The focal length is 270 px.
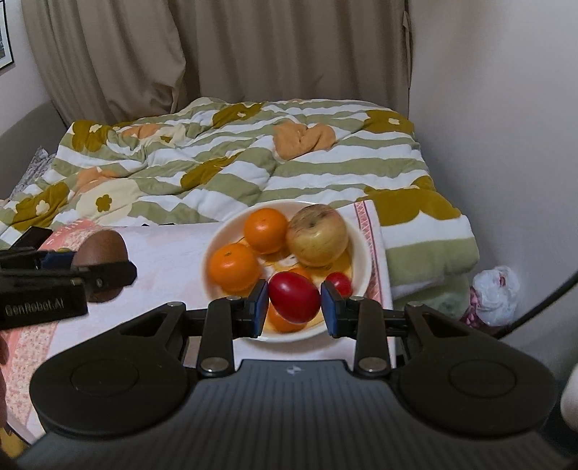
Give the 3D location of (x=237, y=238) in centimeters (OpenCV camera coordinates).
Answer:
(-7.4, 2.1, 35.5)

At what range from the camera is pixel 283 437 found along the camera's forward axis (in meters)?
0.036

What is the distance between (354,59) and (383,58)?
0.149 metres

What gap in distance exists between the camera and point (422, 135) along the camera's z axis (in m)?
1.054

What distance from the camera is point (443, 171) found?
906 millimetres

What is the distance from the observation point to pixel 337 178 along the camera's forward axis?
747 millimetres

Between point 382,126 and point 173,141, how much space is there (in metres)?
0.832

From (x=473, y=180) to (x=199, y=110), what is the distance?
3.858 ft

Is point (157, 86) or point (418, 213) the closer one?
point (418, 213)

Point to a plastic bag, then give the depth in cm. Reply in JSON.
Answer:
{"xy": [494, 295], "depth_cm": 51.4}

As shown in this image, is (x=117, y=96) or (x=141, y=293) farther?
(x=117, y=96)

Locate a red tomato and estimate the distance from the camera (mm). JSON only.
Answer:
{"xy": [294, 297], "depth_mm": 131}

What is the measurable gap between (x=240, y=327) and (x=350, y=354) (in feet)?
0.638

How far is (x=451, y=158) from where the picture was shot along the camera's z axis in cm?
82.7

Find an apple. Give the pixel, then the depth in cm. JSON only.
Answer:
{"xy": [318, 234], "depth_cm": 28.3}

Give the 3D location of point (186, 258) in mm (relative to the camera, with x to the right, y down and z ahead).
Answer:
(-148, 50, 356)

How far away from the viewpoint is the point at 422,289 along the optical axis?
46.9cm

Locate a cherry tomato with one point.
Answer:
(339, 284)

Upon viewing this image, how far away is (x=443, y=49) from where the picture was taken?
2.293 feet

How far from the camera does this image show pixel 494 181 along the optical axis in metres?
0.587

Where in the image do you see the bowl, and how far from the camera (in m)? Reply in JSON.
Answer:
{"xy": [360, 249], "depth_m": 0.307}
